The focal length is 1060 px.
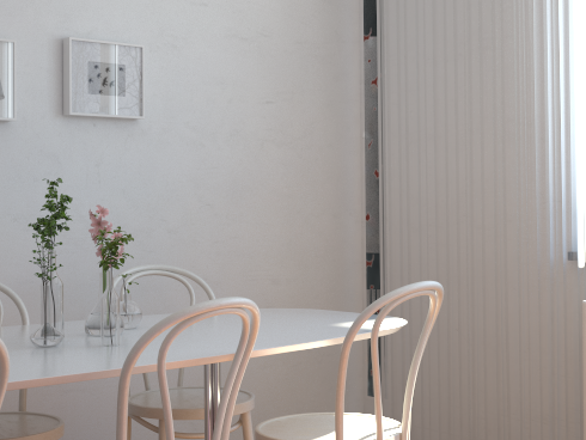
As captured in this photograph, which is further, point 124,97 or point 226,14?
point 226,14

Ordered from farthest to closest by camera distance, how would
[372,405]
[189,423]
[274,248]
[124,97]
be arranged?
[372,405]
[274,248]
[189,423]
[124,97]

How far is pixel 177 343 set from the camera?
104 inches

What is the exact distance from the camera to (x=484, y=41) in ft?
13.4

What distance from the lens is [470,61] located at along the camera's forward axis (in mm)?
4130

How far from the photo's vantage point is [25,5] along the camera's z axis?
12.0ft

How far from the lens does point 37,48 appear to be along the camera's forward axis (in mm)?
3680

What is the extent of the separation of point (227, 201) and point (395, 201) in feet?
2.40

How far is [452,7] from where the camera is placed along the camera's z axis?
4.23m

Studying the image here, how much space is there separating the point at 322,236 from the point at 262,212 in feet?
1.14

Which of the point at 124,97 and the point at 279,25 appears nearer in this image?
the point at 124,97

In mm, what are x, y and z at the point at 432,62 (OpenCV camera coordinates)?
(569, -642, 4310)

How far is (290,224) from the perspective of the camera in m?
4.45

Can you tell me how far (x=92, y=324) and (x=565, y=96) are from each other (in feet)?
6.39

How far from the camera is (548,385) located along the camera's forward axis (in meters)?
3.90

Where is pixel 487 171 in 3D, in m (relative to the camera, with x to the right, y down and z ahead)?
(0.75, -0.19, 4.09)

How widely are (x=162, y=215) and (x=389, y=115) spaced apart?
109 cm

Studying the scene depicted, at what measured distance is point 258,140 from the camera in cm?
434

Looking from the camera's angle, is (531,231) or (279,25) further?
(279,25)

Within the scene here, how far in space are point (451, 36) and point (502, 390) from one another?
141 centimetres

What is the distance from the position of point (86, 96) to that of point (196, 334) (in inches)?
50.0

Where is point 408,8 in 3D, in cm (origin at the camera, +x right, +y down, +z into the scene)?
(48, -88, 438)

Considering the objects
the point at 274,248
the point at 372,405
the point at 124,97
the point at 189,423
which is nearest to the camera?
the point at 124,97
